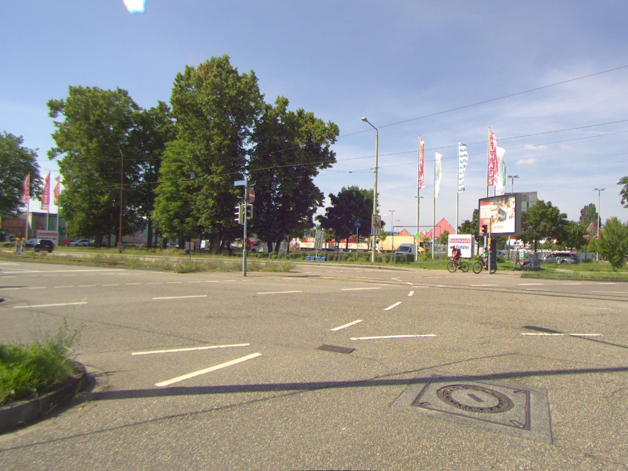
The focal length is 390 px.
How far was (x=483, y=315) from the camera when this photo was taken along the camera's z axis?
7973mm

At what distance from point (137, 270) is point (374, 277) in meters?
11.1

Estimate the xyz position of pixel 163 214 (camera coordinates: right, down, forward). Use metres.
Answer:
(-16.55, -2.27, 43.77)

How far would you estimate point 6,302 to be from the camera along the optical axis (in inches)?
386

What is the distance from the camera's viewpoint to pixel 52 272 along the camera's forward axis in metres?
16.9

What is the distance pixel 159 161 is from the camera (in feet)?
160

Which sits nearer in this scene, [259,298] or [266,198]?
[259,298]

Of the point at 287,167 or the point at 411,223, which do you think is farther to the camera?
the point at 287,167

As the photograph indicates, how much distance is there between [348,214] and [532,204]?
2230cm

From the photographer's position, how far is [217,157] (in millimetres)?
41868

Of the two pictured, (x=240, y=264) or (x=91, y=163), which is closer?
(x=240, y=264)

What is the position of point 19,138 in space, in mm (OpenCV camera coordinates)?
(-57421, -18179, 79112)

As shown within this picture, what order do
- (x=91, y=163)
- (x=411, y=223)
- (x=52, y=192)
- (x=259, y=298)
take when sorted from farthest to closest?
(x=52, y=192) → (x=91, y=163) → (x=411, y=223) → (x=259, y=298)

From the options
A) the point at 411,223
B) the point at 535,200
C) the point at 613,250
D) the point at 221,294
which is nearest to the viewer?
the point at 221,294

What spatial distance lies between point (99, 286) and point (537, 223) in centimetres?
4299

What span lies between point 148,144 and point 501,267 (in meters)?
51.4

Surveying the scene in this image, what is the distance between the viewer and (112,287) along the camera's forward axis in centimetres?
1279

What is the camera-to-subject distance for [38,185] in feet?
255

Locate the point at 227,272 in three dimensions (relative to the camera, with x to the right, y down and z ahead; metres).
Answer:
(-3.93, 1.63, 17.85)

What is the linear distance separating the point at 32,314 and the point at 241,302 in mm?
4068

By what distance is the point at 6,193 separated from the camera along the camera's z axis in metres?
73.1

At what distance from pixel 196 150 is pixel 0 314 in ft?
121

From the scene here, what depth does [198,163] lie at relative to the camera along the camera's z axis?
45005mm
